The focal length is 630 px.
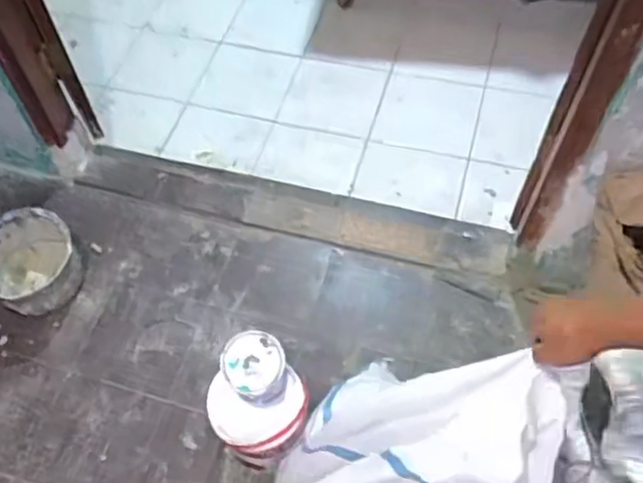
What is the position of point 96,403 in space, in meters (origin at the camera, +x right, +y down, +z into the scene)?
(-0.516, 0.370, 1.418)

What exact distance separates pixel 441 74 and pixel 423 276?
78.0cm

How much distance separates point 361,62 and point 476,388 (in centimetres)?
152.5

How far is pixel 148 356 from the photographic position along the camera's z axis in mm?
1480

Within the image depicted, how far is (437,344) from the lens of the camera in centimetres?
148.0

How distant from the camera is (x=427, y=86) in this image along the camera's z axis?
2025 mm

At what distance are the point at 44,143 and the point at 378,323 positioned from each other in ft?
3.31

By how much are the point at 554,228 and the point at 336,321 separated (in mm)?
534

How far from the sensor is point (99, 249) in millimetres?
1626

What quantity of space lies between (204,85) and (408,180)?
2.444 ft

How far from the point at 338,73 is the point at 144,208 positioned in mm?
806

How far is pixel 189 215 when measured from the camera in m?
1.68

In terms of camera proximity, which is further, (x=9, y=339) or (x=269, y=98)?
(x=269, y=98)

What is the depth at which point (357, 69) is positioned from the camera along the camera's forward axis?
2.07 metres

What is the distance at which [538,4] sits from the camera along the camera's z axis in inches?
86.94

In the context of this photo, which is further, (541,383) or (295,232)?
(295,232)

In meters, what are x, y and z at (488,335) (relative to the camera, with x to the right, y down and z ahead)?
(0.382, 0.215, 1.464)

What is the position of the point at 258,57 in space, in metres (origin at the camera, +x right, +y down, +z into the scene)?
(-0.217, -0.631, 2.167)

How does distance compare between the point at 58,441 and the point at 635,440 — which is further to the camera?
the point at 58,441

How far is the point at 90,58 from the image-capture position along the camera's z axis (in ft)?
6.95

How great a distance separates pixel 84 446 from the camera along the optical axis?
1362 millimetres

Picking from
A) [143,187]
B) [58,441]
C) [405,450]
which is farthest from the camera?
[143,187]

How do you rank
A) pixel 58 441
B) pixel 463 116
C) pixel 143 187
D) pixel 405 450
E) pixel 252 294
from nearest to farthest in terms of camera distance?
pixel 405 450
pixel 58 441
pixel 252 294
pixel 143 187
pixel 463 116
